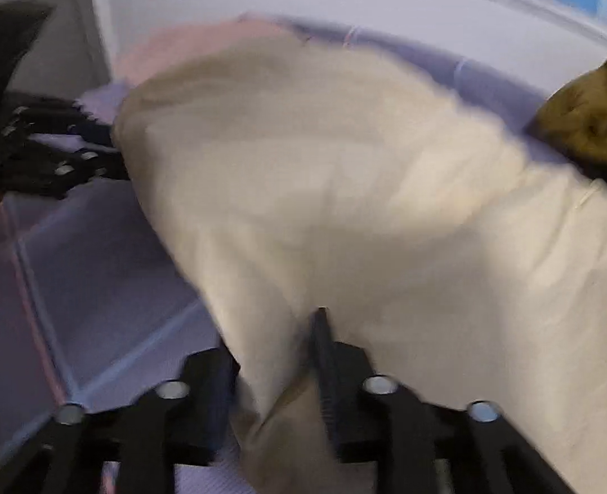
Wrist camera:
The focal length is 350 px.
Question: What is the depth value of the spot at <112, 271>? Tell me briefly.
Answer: Roughly 22.8 cm.

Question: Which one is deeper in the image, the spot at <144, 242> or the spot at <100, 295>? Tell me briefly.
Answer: That would be the spot at <144, 242>.

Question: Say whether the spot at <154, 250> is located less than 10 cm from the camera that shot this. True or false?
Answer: False.

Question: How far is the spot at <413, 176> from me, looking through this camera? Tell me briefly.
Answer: Around 17.0 cm.

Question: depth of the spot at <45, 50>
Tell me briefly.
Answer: Maybe 86.9 cm.

